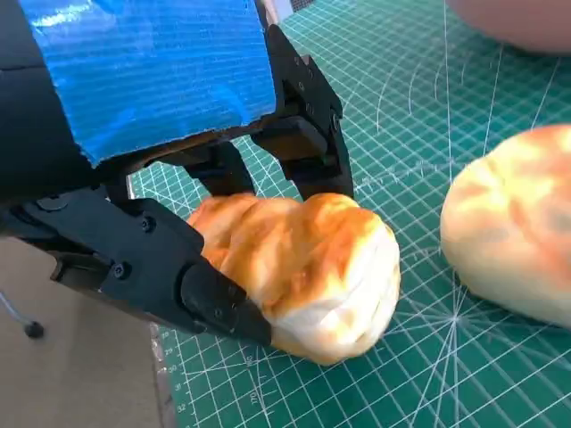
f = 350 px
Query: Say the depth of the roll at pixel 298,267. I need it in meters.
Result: 0.123 meters
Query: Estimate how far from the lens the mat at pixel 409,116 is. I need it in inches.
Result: 8.9 inches
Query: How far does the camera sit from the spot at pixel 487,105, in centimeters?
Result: 21.0 centimeters
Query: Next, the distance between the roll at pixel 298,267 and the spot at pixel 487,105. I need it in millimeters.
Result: 169 millimeters
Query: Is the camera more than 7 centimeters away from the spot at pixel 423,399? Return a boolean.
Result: True
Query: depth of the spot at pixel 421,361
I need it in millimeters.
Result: 136 millimeters
